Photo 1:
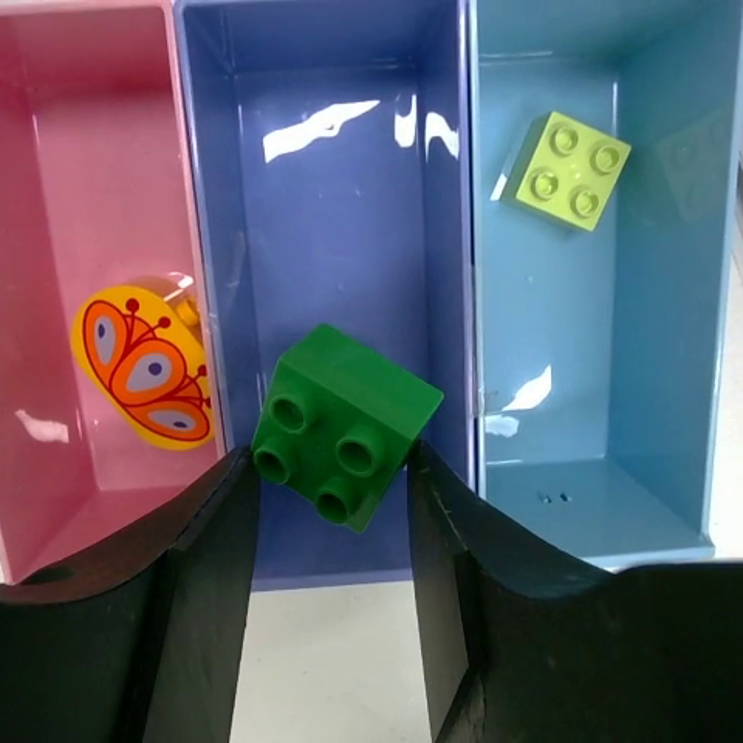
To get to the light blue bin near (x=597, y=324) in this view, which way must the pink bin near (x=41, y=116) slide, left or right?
right
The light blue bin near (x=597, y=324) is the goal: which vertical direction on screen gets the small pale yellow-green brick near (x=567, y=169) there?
down
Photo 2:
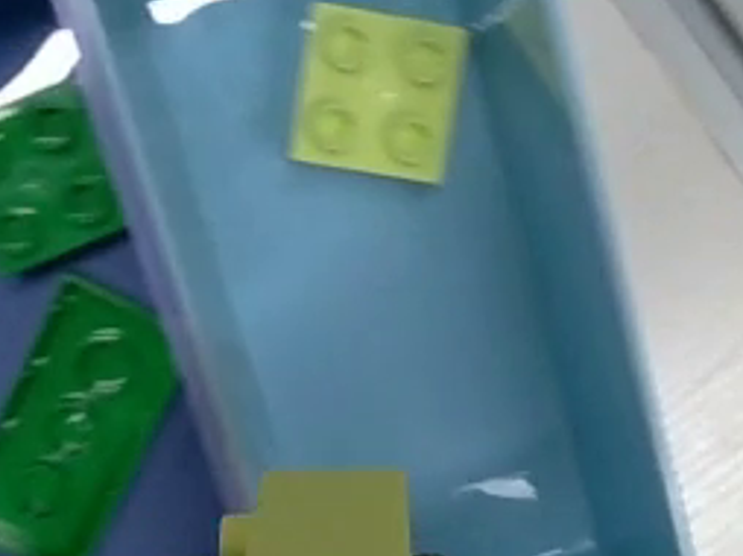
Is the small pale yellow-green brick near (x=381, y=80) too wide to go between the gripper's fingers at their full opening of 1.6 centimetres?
yes
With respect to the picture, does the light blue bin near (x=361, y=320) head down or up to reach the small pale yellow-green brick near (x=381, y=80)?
up
